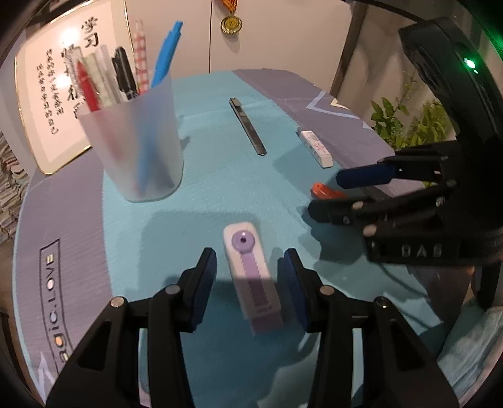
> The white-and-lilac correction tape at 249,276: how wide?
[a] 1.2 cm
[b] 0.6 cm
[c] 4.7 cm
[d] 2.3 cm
d
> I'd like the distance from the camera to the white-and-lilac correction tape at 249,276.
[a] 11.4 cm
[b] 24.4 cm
a
